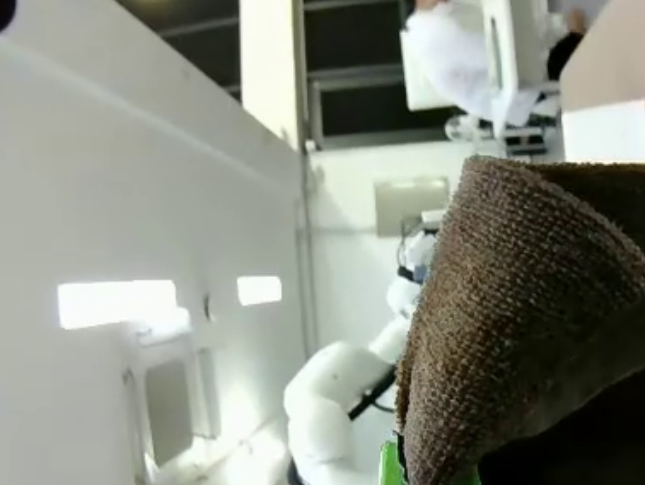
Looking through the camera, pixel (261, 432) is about 4.47 meters away.
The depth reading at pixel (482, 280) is 0.12 meters.
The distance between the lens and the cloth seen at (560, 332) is 0.11 meters.
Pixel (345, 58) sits 6.50 meters from the camera.
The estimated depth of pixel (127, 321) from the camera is 2.91 meters.
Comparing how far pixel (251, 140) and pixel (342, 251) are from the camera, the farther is pixel (342, 251).
